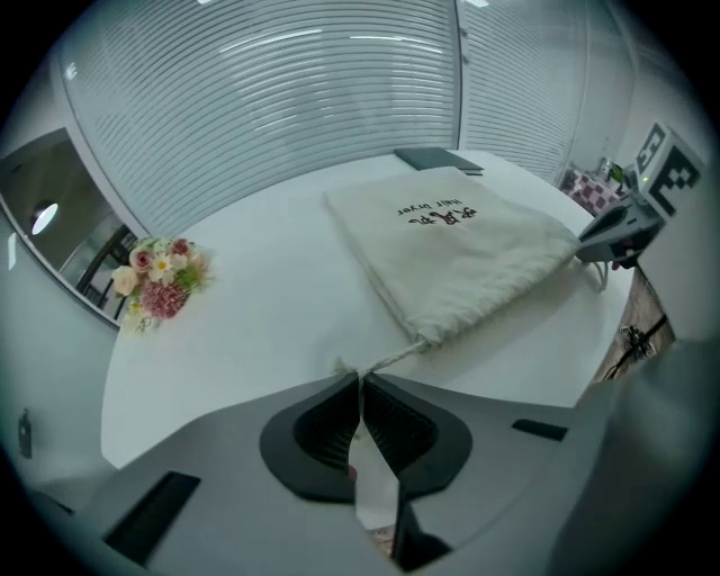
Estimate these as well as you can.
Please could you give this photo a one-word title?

Drawstring

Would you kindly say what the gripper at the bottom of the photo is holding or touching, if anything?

The gripper is pinching the end of a cord attached to a cloth bag.

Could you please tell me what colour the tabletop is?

The tabletop is white.

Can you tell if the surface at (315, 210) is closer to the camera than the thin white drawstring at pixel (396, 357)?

no

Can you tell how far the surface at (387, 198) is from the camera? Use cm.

approx. 22.9 cm

